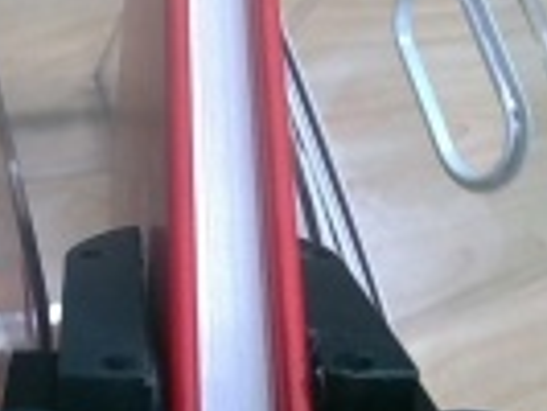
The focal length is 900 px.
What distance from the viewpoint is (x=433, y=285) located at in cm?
42.1

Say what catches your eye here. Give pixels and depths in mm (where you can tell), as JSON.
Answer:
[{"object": "clear book stand", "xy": [470, 63]}, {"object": "red book", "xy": [224, 108], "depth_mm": 94}]

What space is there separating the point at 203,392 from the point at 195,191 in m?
0.021

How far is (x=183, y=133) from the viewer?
9.1 cm

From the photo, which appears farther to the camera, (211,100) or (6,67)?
(6,67)

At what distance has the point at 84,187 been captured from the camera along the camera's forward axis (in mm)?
368

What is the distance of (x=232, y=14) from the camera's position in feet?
0.327

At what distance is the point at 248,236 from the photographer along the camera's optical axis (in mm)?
88

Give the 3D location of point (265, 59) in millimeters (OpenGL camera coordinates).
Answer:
(-1, 15, -97)

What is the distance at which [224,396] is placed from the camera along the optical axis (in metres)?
0.079

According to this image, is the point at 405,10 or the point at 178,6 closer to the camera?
the point at 178,6

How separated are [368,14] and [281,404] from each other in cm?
29.0

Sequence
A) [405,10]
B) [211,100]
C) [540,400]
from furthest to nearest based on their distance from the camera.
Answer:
[540,400], [405,10], [211,100]

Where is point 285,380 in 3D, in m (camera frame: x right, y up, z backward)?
(0.001, -0.016, -0.081)

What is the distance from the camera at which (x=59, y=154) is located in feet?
1.212

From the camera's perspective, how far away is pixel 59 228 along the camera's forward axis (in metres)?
0.356
